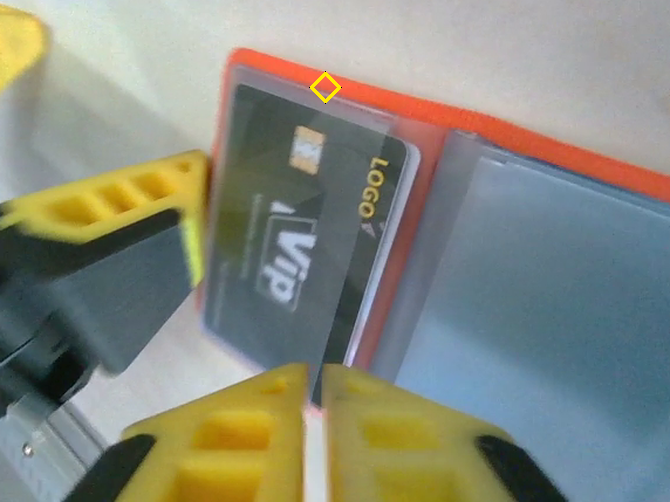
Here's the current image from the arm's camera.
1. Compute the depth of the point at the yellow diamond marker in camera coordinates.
12.3 centimeters
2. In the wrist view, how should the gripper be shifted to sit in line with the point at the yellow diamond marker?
0.2 centimeters right, then 4.9 centimeters up
